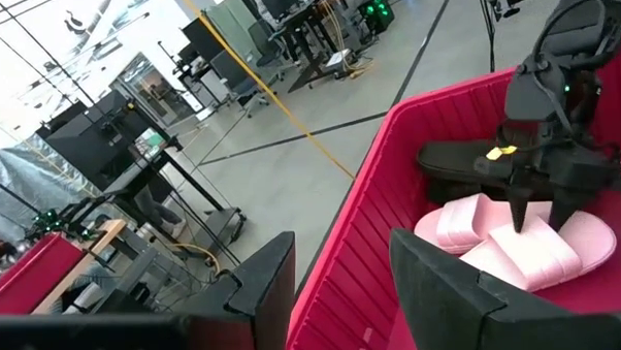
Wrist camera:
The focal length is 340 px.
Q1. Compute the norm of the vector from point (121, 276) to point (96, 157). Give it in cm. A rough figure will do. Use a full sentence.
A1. The vector from point (121, 276) to point (96, 157) has a length of 88 cm.

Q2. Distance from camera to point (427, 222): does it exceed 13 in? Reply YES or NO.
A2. YES

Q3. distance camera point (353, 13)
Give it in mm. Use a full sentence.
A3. In camera coordinates, point (353, 13) has a depth of 4888 mm.

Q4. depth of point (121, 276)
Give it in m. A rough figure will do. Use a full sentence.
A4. The range from the camera to point (121, 276) is 2.36 m.

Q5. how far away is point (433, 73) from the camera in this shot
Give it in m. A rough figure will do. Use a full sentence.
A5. Point (433, 73) lies at roughly 3.10 m from the camera.

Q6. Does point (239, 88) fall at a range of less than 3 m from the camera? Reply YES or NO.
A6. NO

